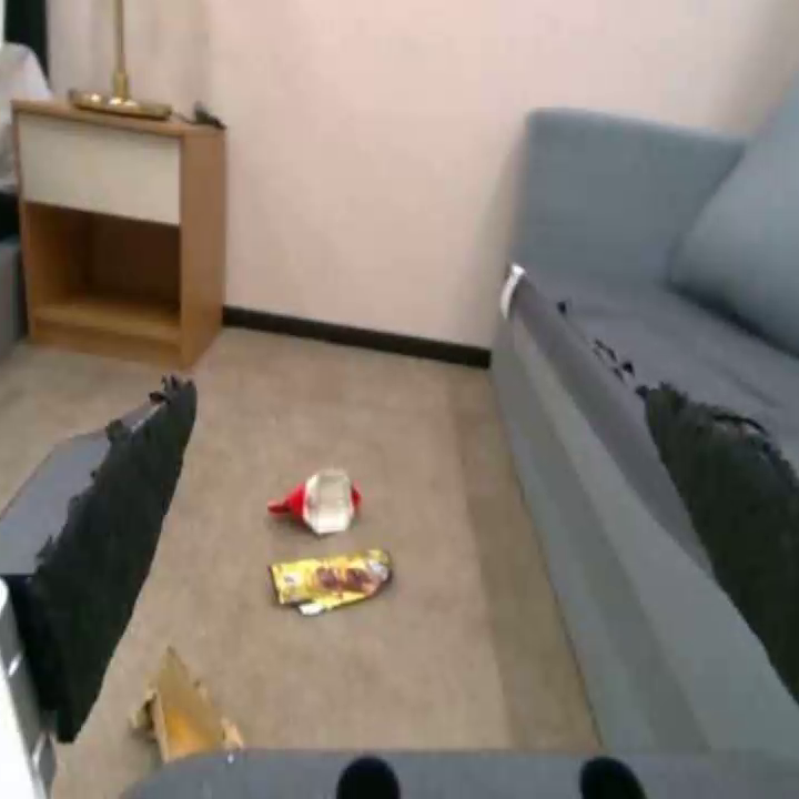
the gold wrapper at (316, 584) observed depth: 81 centimeters
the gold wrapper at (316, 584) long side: 18 centimeters
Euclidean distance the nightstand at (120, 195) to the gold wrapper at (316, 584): 87 centimeters
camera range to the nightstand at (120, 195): 125 centimeters
